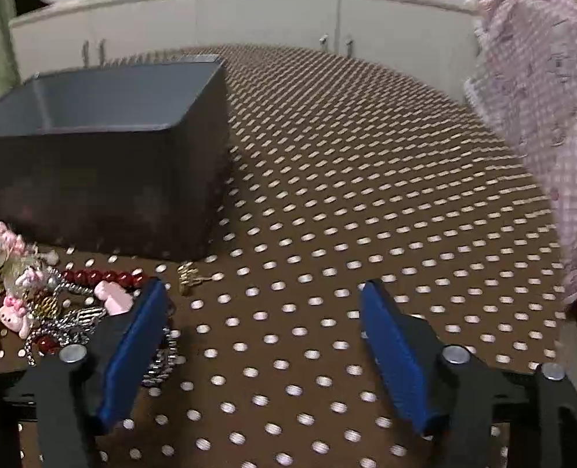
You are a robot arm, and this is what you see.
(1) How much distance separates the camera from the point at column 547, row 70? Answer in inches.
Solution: 22.7
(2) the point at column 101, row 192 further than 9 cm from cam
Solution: Yes.
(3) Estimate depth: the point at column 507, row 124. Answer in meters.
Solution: 0.794
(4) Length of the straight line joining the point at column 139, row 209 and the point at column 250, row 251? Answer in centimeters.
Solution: 5.4
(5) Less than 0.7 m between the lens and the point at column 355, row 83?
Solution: Yes.
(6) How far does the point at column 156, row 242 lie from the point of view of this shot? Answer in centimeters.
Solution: 15.1
